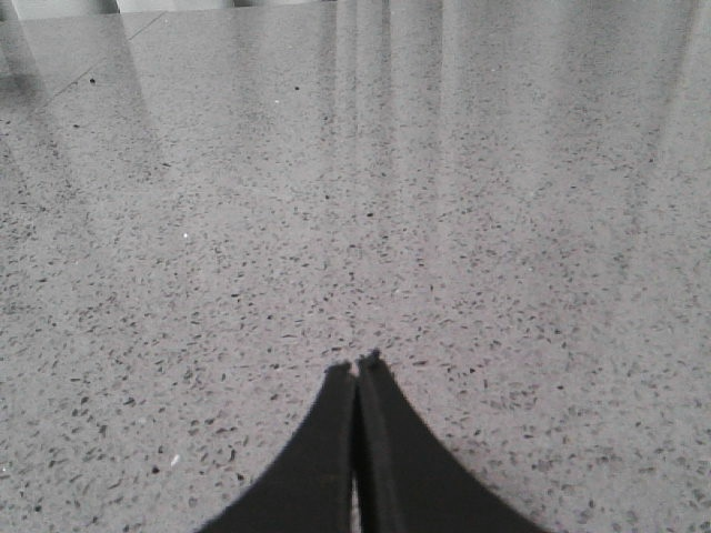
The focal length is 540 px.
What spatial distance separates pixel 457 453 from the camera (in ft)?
0.49

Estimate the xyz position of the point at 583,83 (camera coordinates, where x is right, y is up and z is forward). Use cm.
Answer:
(14.4, 11.0, 35.3)

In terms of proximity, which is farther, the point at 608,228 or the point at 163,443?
the point at 608,228

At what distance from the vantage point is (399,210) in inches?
9.80

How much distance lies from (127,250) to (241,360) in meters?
0.09

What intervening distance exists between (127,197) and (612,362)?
23.2cm

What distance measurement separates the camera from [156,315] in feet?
0.67

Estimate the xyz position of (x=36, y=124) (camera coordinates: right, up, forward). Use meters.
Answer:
(-0.215, 0.086, 0.365)

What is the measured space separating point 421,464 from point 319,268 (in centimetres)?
14.7

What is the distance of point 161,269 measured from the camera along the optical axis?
22.5cm

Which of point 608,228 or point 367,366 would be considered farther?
point 608,228

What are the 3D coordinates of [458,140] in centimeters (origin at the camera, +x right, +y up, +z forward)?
(5.4, 6.3, 30.0)

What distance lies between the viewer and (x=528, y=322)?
0.19m

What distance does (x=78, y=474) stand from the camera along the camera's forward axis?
152 millimetres

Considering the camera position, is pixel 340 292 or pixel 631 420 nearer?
pixel 631 420

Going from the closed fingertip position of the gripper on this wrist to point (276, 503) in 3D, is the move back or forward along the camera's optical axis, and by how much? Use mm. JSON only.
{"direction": "back", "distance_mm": 51}

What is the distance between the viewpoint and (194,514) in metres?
0.14

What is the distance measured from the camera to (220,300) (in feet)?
0.68

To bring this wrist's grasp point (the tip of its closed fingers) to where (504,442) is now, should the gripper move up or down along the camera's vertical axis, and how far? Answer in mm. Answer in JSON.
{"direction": "down", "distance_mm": 20}

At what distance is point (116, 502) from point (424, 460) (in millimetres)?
107

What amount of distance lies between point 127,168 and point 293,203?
108 mm

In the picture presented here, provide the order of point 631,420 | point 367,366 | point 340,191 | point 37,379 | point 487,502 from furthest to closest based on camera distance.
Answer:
point 340,191, point 37,379, point 631,420, point 367,366, point 487,502

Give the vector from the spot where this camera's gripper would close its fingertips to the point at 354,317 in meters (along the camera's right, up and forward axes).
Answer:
(-0.002, 0.010, 0.078)

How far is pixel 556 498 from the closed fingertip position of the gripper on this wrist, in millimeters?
60

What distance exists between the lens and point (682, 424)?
0.15 metres

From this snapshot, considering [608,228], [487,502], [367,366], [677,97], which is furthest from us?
[677,97]

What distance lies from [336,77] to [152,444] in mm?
304
